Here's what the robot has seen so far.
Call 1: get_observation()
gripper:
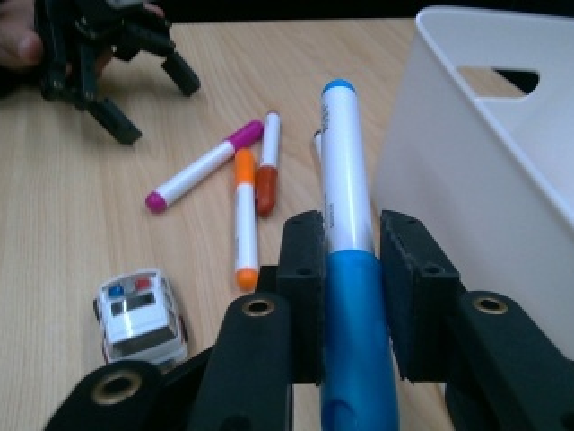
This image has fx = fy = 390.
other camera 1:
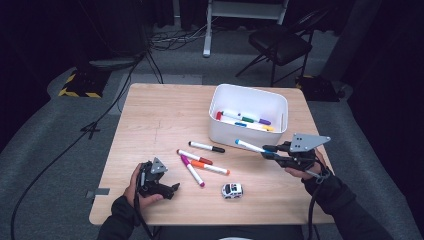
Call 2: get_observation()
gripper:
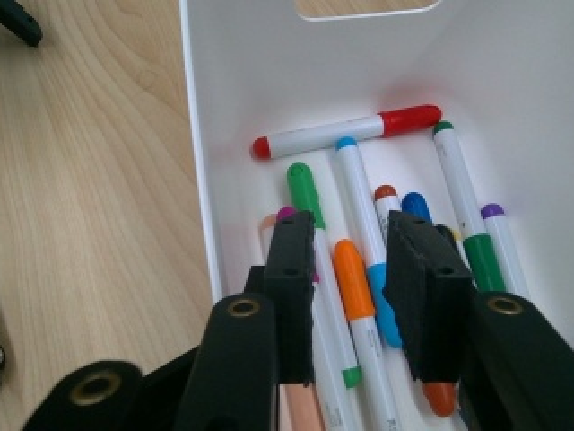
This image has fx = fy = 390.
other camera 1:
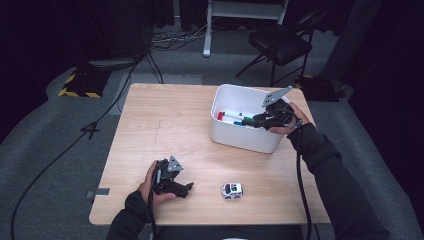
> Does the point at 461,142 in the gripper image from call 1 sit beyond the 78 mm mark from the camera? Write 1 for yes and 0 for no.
1
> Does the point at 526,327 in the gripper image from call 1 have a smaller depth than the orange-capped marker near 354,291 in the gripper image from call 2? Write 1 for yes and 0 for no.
1
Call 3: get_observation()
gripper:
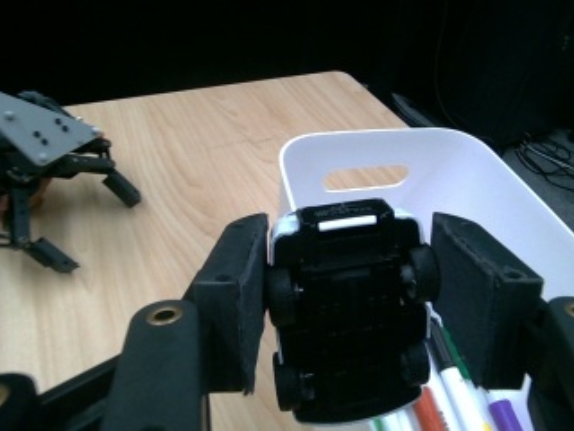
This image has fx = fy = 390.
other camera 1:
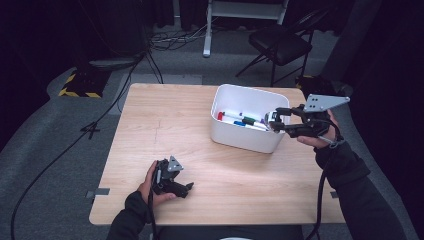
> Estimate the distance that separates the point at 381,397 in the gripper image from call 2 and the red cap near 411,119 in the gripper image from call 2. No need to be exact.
around 179 mm
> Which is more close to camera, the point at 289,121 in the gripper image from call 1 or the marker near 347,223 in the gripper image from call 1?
the marker near 347,223 in the gripper image from call 1
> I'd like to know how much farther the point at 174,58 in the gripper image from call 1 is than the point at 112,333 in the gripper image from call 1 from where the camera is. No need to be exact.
around 185 mm
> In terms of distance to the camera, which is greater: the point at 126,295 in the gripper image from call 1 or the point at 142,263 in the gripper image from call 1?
the point at 142,263 in the gripper image from call 1
